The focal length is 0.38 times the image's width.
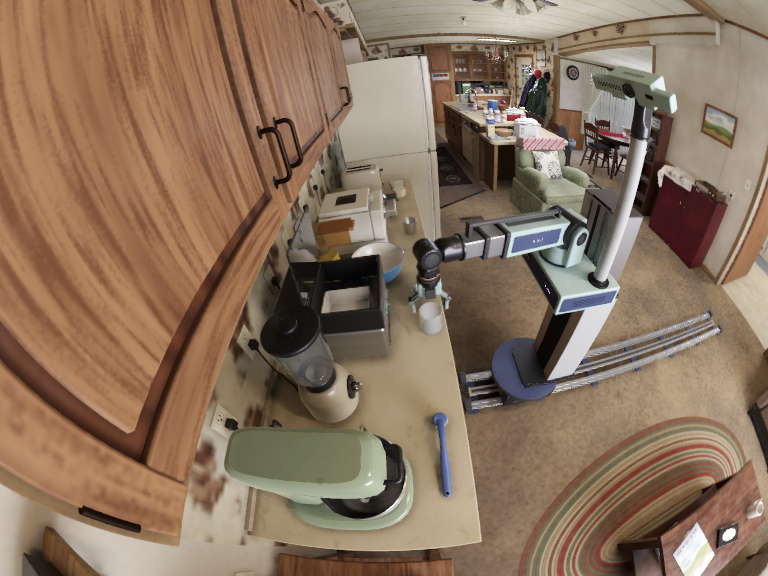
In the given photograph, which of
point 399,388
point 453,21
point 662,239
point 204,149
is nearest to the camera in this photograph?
point 204,149

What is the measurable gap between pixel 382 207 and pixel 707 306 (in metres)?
3.435

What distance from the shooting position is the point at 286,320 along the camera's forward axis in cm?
61.6

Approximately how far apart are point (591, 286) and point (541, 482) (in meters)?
1.165

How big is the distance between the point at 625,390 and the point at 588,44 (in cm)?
521.8

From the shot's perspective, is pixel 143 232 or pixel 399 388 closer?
pixel 143 232

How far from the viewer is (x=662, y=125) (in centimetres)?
196.8

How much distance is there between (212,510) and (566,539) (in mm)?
1666

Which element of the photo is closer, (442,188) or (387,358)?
(387,358)

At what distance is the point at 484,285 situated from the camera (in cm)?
240.6

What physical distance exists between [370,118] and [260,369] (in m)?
1.780

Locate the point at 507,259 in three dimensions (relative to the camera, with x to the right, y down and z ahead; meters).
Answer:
(1.189, -0.274, 2.610)

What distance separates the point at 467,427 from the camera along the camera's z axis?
5.102 ft

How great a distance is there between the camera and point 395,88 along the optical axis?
1.670 metres

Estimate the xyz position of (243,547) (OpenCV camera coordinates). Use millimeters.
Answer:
(-389, 718, 504)

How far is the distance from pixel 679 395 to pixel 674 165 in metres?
2.979

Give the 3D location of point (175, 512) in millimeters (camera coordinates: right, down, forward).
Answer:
(-162, 174, 134)

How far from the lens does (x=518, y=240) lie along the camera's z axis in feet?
2.652

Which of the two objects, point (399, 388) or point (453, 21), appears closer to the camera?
point (399, 388)

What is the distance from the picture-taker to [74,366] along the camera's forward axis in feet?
0.313

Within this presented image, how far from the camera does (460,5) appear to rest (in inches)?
98.04

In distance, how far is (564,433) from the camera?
1374 millimetres

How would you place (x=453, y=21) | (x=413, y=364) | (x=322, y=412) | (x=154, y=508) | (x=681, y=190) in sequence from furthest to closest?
(x=453, y=21) > (x=681, y=190) > (x=413, y=364) > (x=322, y=412) > (x=154, y=508)
